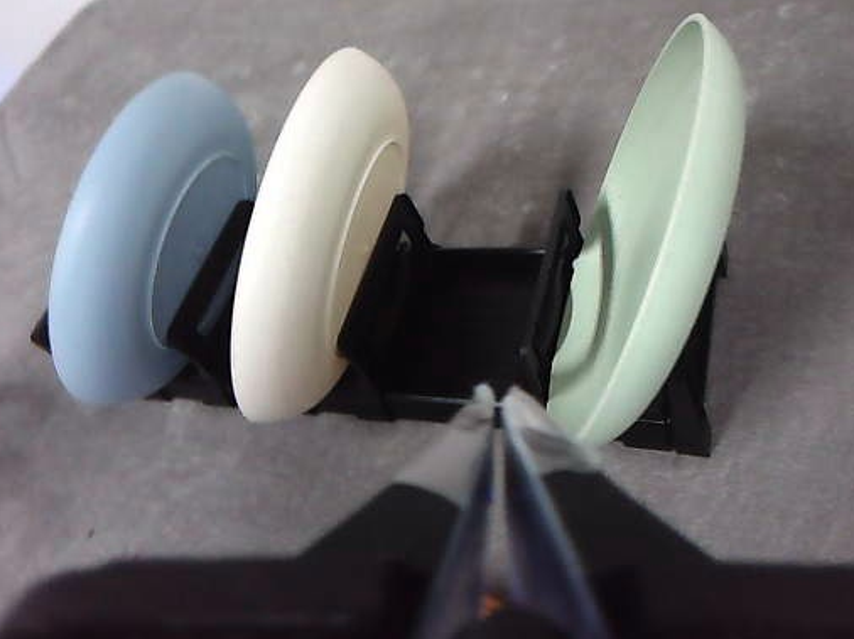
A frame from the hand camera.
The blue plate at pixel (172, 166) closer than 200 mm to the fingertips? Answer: No
